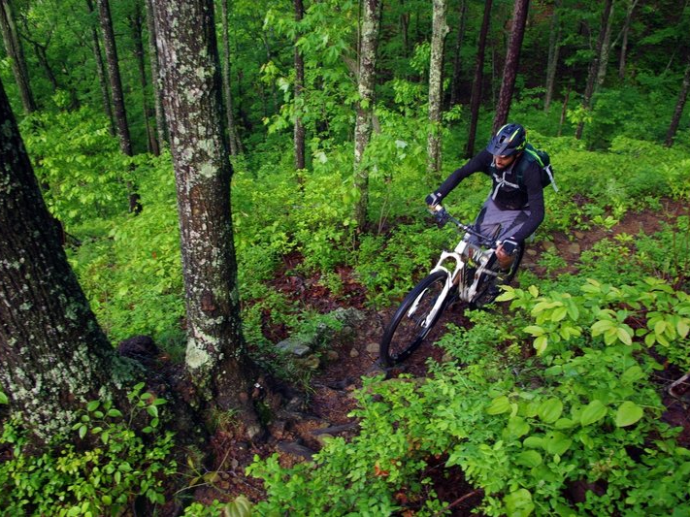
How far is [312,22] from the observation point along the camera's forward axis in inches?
241

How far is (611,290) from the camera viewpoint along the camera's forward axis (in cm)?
261

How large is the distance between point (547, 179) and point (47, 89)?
2624 cm

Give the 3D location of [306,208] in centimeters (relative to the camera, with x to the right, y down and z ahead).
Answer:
(-68, -89, 732)

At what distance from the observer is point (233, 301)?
12.3 feet

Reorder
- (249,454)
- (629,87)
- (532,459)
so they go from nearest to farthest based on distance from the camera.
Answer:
1. (532,459)
2. (249,454)
3. (629,87)

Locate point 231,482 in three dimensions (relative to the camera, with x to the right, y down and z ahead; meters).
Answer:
(-0.94, 1.87, 3.49)

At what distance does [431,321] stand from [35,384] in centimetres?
372

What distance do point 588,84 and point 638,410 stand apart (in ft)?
73.6

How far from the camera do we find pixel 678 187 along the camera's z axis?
309 inches

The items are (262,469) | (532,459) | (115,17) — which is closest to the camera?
(532,459)

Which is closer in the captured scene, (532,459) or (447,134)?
(532,459)

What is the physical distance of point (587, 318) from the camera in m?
3.11

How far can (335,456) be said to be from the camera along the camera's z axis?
2.94 m

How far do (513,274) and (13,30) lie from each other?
1946 cm

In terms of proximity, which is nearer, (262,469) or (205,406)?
(262,469)

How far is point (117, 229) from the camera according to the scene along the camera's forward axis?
681cm

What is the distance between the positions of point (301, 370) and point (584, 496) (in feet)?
9.56

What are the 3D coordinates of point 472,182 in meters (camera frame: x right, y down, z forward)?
(4.12, -2.45, 13.22)

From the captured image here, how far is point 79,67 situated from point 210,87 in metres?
25.7

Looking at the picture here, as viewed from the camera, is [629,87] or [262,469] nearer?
[262,469]

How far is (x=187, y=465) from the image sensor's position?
349 centimetres

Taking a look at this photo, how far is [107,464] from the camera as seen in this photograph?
3152 mm
